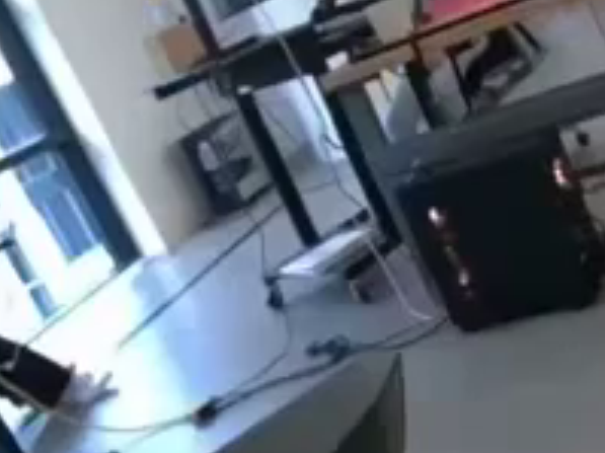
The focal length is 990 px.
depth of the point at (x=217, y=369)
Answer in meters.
~3.39 m
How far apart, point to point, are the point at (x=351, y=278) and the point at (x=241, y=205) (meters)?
~1.77 m
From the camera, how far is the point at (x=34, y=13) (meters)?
~4.74 m
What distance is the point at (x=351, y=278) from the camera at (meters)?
~3.65 m
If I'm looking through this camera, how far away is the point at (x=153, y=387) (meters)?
~3.47 m
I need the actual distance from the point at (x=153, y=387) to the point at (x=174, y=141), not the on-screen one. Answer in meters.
~1.95 m
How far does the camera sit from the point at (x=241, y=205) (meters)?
~5.33 m
